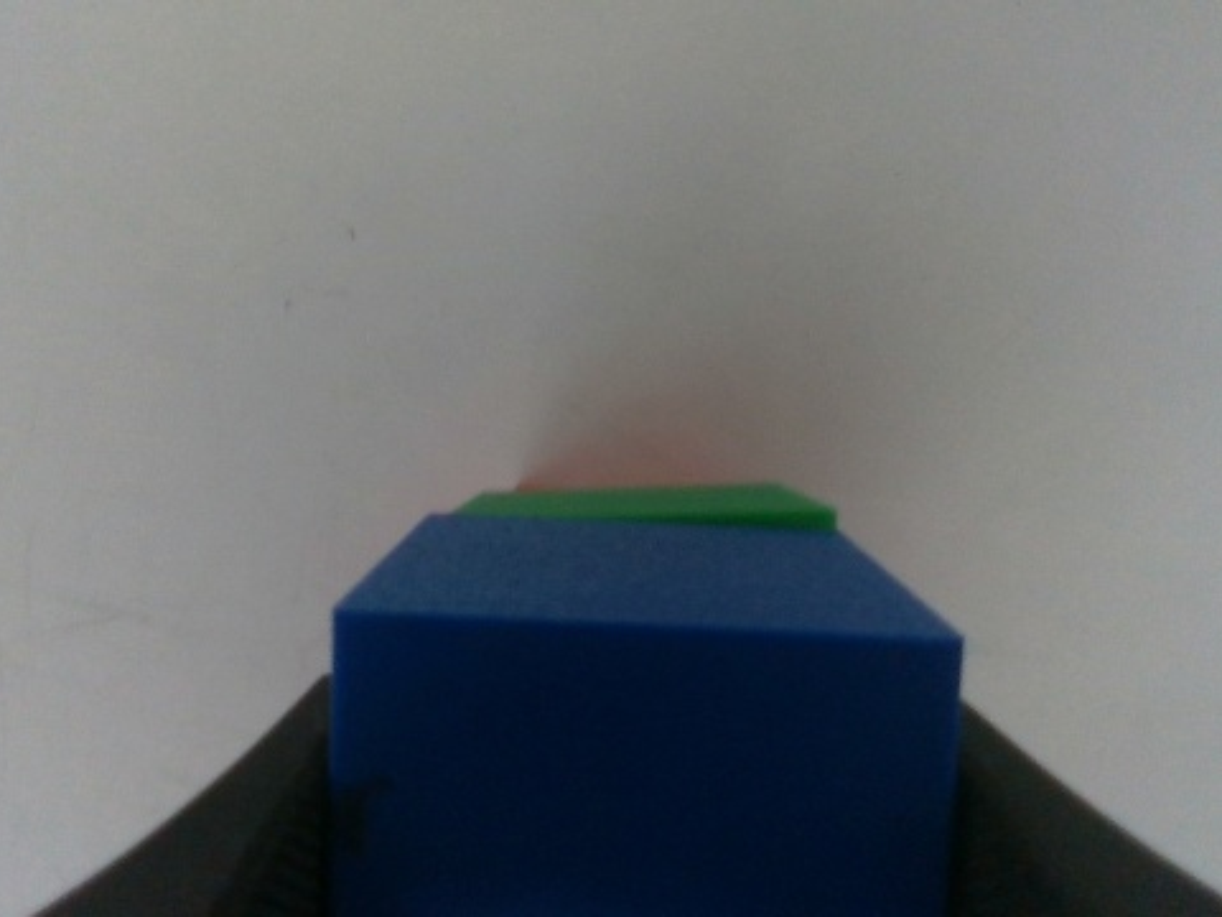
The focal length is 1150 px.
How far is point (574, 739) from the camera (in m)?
0.096
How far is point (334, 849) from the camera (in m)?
0.099
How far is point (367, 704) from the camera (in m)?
0.097
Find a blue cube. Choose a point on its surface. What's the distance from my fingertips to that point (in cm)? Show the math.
Where the fingertips would meet: pixel (614, 775), depth ≈ 11.9 cm
Blue cube: pixel (642, 739), depth ≈ 9.6 cm
Forward = object depth - fingertip depth = 9.6 - 11.9 = -2.3 cm
Right of the fingertips ≈ 0.1 cm
Down from the fingertips ≈ -0.9 cm
Straight-line distance = sqrt(forward^2 + right^2 + down^2) = sqrt((-2.3)^2 + 0.1^2 + (-0.9)^2) = 2.5 cm
